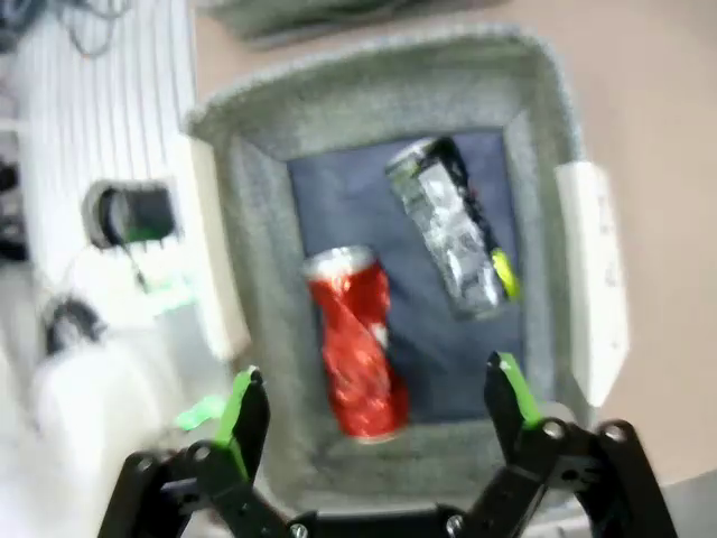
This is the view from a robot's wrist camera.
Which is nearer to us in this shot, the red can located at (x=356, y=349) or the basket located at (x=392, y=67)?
The nearer to the camera, of the red can located at (x=356, y=349) and the basket located at (x=392, y=67), is the basket.
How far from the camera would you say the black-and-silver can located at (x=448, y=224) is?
The camera is separated from the black-and-silver can located at (x=448, y=224) by 250 millimetres.
